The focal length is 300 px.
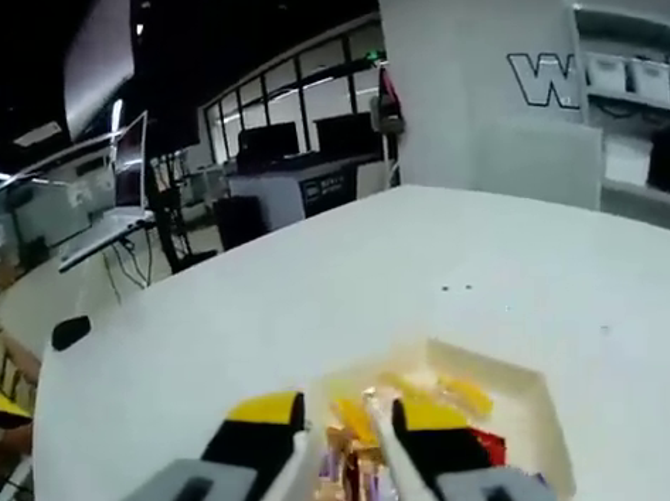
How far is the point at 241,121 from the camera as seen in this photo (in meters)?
4.733

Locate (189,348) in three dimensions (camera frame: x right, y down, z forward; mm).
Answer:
(-193, 128, 342)

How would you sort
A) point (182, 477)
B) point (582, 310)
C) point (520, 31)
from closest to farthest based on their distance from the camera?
point (182, 477), point (582, 310), point (520, 31)

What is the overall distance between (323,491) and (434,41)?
104.22 inches

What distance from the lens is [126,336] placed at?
376 millimetres

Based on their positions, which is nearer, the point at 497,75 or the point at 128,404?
the point at 128,404

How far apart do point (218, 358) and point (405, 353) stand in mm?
219

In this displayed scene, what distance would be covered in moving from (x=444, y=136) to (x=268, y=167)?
153.3cm

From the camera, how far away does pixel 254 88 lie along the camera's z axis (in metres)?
4.309

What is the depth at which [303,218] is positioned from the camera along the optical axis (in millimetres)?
2179

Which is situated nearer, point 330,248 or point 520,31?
point 330,248

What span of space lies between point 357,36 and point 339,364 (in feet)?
12.125

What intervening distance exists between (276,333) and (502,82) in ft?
8.026

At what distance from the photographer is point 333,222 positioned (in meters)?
0.753

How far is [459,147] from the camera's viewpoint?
211.3 centimetres

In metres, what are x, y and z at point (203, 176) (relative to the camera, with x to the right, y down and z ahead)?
(-2.251, -1.275, 4.598)

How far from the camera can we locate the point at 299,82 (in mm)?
3689

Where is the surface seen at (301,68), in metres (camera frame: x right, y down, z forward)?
(-0.492, -2.550, 3.570)

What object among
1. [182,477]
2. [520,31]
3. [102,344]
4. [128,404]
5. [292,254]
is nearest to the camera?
[182,477]

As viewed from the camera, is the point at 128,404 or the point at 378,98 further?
the point at 378,98

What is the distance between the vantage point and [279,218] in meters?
2.372

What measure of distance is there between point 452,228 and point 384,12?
2.495 metres

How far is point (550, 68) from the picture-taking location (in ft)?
4.817
